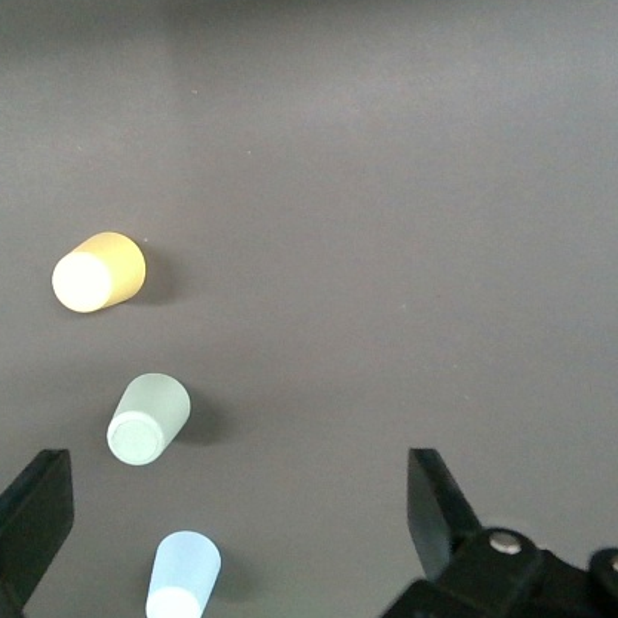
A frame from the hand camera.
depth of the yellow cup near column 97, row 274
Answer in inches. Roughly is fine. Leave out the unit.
21
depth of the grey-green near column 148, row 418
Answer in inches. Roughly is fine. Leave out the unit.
21
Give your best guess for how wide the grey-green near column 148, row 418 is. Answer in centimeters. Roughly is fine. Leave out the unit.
7
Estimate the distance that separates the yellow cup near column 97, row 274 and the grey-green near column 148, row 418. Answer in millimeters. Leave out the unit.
144
